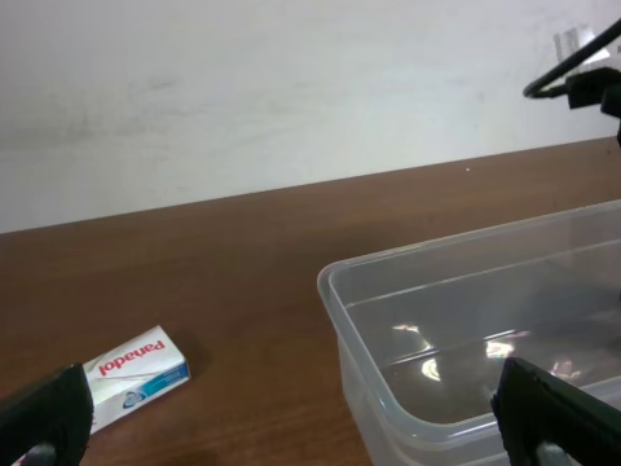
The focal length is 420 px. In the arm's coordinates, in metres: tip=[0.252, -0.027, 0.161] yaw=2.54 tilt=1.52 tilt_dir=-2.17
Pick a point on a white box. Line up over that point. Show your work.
White box: at (142, 369)
Where the gripper would land: below the image
Error right in the image ≈ -0.122 m
Error up in the image ≈ 0.148 m
Image right, in the arm's axes = (cos(yaw), sin(yaw)) = (cos(2.54), sin(2.54)) = (-0.824, 0.566)
Image up, in the arm's axes = (-sin(yaw), cos(yaw)) = (-0.566, -0.824)
Move = error right · image right + error up · image up = -0.122 · (-0.824, 0.566) + 0.148 · (-0.566, -0.824) = (0.017, -0.191) m
Goal = tip + move = (0.252, -0.027) + (0.017, -0.191) = (0.269, -0.218) m
Distance to move = √(0.017² + (-0.191)²) = 0.192 m
Lined up before moving (within 0.02 m)? 0.192 ≥ 0.02, so no
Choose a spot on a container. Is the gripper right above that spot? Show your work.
Container: at (444, 304)
Where the gripper would land: below the image
Error right in the image ≈ 0.095 m
Error up in the image ≈ 0.171 m
Image right, in the arm's axes = (cos(yaw), sin(yaw)) = (cos(2.54), sin(2.54)) = (-0.824, 0.566)
Image up, in the arm's axes = (-sin(yaw), cos(yaw)) = (-0.566, -0.824)
Move = error right · image right + error up · image up = 0.095 · (-0.824, 0.566) + 0.171 · (-0.566, -0.824) = (-0.175, -0.087) m
Goal = tip + move = (0.252, -0.027) + (-0.175, -0.087) = (0.077, -0.114) m
Distance to move = √((-0.175)² + (-0.087)²) = 0.195 m
Lined up (within 0.02 m)? 0.195 ≥ 0.02, so no
